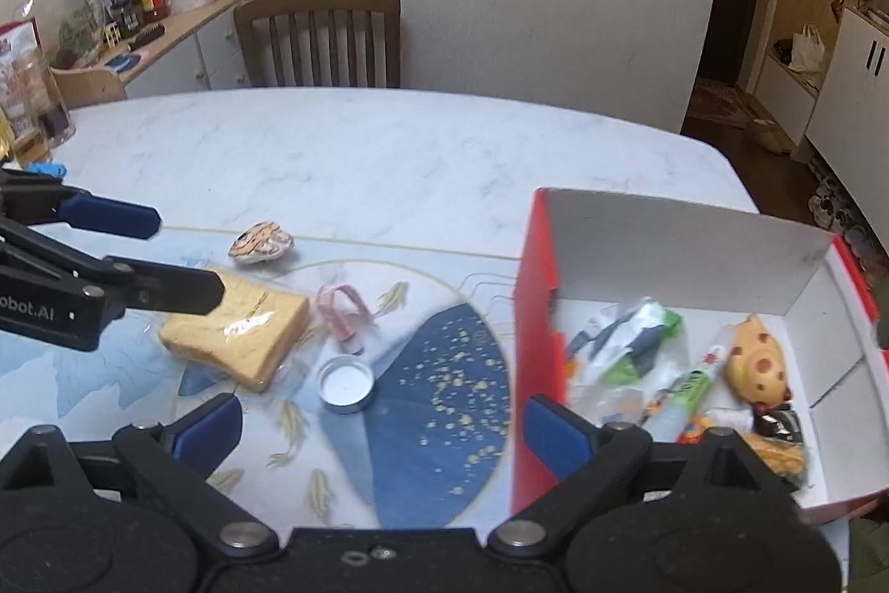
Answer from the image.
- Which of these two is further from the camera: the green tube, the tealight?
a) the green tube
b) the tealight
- b)
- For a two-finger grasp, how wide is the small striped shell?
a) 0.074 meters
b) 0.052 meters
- b)
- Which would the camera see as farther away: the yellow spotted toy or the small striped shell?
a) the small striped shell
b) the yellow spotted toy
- a)
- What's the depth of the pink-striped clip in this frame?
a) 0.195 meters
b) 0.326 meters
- b)
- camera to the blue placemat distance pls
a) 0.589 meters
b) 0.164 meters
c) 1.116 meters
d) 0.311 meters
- d)
